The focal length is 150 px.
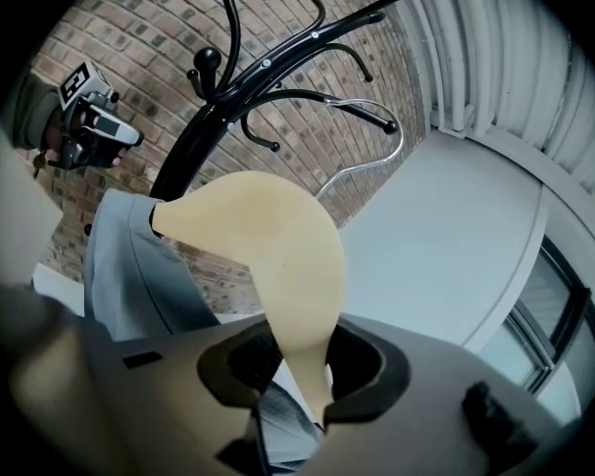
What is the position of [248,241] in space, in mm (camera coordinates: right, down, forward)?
(-25, 2, 75)

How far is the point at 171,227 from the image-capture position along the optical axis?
0.09m

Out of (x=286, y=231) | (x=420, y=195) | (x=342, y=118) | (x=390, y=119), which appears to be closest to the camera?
(x=286, y=231)

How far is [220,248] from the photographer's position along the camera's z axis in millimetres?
80

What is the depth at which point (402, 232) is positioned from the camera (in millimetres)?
843

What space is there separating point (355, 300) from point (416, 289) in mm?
375

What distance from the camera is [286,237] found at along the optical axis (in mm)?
73

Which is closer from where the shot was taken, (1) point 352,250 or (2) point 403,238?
(2) point 403,238

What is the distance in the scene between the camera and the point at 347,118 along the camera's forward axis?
57.8cm

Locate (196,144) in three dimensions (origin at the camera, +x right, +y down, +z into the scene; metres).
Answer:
(-0.154, -0.142, 0.179)

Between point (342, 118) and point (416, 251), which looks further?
point (416, 251)

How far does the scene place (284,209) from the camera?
0.07 m

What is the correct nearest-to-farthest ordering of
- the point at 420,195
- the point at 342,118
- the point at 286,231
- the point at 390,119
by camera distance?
1. the point at 286,231
2. the point at 342,118
3. the point at 390,119
4. the point at 420,195

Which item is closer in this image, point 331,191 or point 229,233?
point 229,233

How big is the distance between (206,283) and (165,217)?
3.107 feet

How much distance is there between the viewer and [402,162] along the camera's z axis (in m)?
0.98

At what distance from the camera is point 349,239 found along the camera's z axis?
1.04 metres

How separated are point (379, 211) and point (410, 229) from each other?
25.6cm

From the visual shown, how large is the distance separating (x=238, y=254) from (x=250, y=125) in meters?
0.57

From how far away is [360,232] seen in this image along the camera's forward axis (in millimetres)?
1015

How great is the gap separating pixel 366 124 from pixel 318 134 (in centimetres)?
32.1

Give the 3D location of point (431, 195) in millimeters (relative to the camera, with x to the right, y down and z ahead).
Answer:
(931, -302, 792)

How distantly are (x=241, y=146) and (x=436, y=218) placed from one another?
1148 mm
